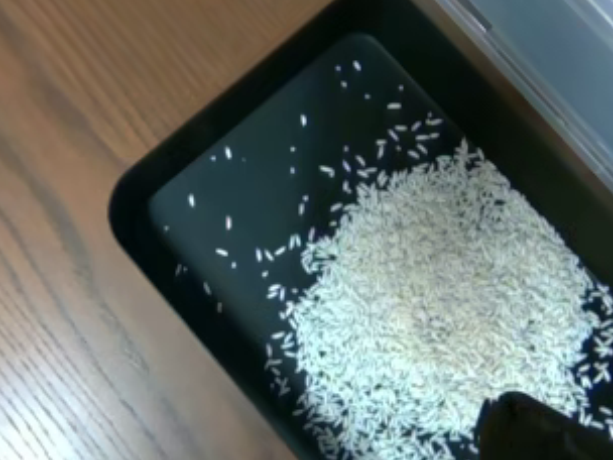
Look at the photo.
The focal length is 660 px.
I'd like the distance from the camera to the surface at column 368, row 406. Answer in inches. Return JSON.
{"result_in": 13.6}
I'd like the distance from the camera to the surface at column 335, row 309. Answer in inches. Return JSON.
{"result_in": 13.7}
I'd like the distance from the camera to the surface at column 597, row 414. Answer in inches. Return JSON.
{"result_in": 14.3}
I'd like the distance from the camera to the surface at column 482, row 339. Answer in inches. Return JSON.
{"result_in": 14.1}
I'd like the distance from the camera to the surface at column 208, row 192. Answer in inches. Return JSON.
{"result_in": 13.5}
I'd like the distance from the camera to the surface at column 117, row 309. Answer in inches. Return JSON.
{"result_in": 13.1}
